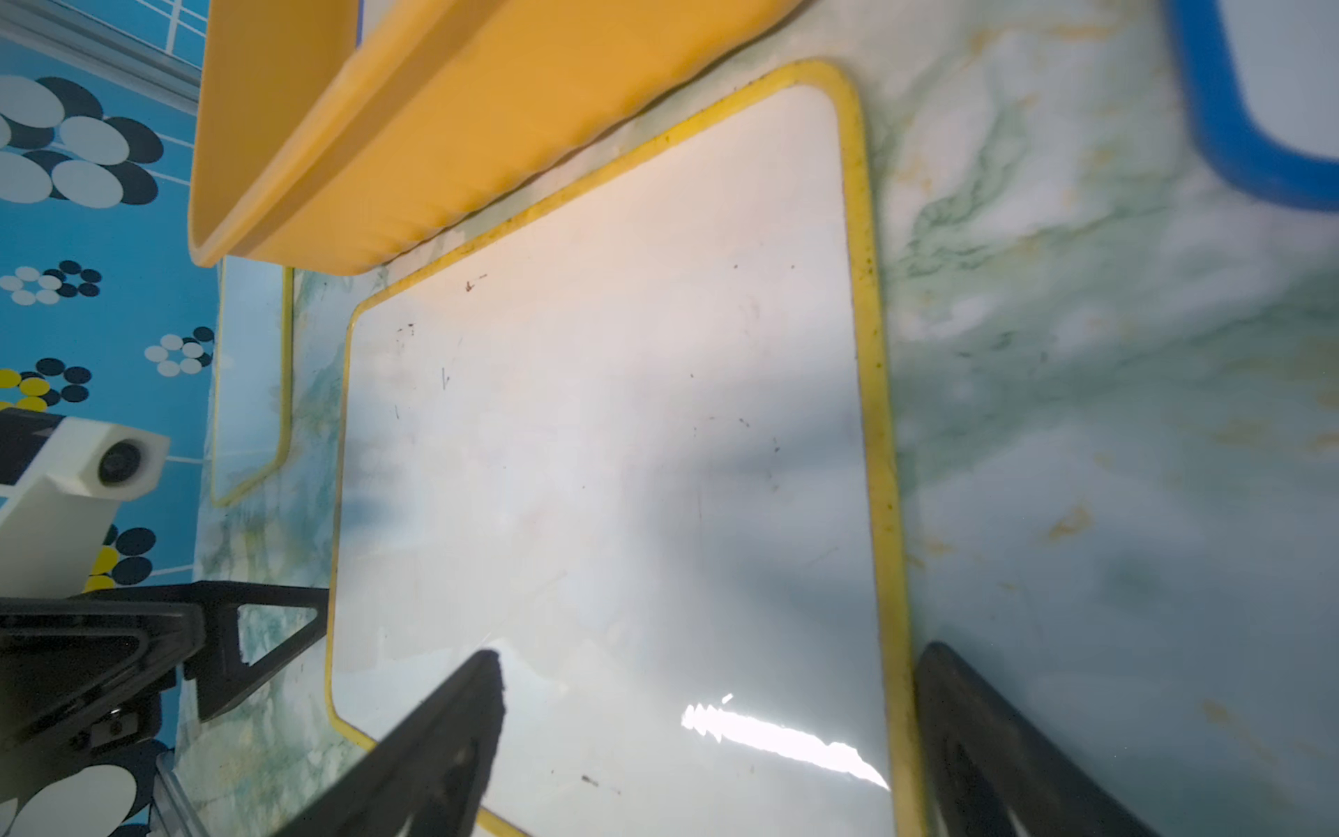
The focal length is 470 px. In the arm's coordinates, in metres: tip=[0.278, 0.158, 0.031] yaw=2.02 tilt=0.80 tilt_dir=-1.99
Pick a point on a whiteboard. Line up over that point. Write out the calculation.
Whiteboard: at (607, 495)
Going straight down, the gripper lands at: (748, 641)
Error right in the image: about -0.049 m
Error up in the image: about 0.032 m
Image right, in the arm's axes = (cos(yaw), sin(yaw)) = (cos(2.02), sin(2.02)) = (-0.434, 0.901)
Image up, in the arm's axes = (-sin(yaw), cos(yaw)) = (-0.901, -0.434)
Move = error right * image right + error up * image up = -0.049 * (-0.434, 0.901) + 0.032 * (-0.901, -0.434) = (-0.008, -0.058) m
Target = tip + move = (0.278, 0.158) + (-0.008, -0.058) = (0.270, 0.100) m
Distance to move = sqrt((-0.008)^2 + (-0.058)^2) = 0.059 m
Lined up before moving (within 0.02 m)? 0.059 >= 0.02, so no
